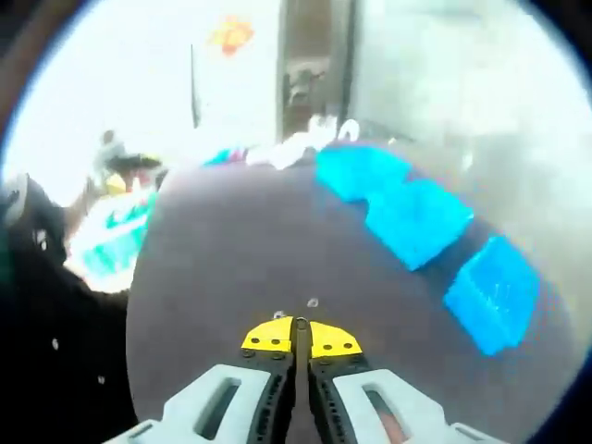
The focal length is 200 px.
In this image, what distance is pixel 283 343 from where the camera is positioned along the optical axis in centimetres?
7.4

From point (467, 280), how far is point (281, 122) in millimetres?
1719

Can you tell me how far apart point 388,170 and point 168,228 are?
407 mm

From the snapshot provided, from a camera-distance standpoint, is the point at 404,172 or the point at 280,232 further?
the point at 404,172

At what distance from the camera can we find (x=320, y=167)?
14.93 inches

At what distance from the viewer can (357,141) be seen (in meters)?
0.657

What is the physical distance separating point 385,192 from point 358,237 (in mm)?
79

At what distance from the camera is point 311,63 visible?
99.4 centimetres

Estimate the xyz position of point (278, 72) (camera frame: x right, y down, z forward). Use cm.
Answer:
(-22.7, -127.8, 122.7)

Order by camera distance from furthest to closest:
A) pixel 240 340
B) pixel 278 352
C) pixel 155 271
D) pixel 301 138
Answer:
1. pixel 301 138
2. pixel 155 271
3. pixel 240 340
4. pixel 278 352

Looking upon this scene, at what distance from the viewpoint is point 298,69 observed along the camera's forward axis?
3.662ft

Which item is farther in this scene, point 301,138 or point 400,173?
point 301,138

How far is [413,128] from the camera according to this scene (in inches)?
19.22

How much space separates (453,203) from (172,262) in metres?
0.449

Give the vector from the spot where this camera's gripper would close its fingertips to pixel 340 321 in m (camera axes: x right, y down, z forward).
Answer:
(0.022, 0.036, 0.047)

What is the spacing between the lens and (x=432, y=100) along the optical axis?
37.8cm

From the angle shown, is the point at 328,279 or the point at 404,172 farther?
the point at 404,172

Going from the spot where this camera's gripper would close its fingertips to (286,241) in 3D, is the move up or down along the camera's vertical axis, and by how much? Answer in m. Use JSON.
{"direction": "up", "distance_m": 0.037}

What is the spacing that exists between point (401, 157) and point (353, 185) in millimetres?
366

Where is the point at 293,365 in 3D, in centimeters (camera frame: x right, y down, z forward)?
(-0.5, 5.4, 6.3)

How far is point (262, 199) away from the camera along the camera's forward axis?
1.103ft

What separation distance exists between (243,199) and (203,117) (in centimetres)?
149.4

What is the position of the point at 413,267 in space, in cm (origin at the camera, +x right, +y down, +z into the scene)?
(13.6, 5.0, 21.8)

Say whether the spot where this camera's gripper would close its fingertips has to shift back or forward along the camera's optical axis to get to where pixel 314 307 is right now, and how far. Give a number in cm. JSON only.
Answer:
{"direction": "forward", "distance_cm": 6.0}

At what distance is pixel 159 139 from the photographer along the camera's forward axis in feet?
3.998

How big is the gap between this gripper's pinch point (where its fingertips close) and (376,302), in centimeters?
9.2

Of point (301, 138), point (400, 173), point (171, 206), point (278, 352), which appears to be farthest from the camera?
point (301, 138)
